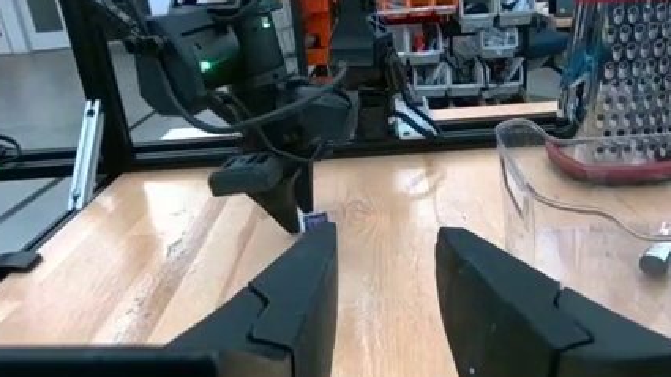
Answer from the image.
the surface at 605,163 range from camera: 54.5 cm.
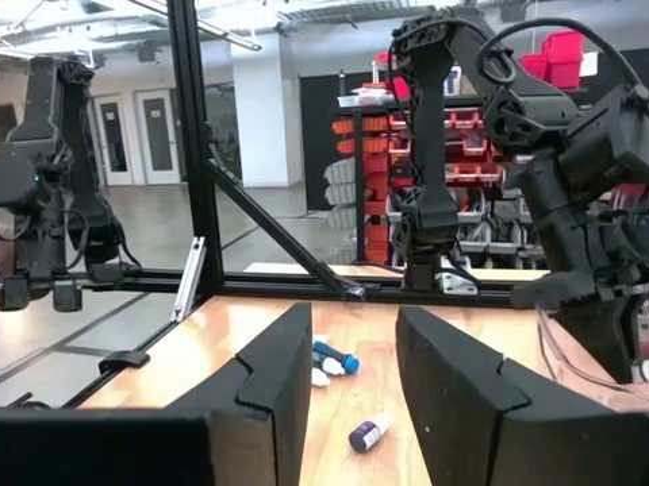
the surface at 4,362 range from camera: 235.1 cm.
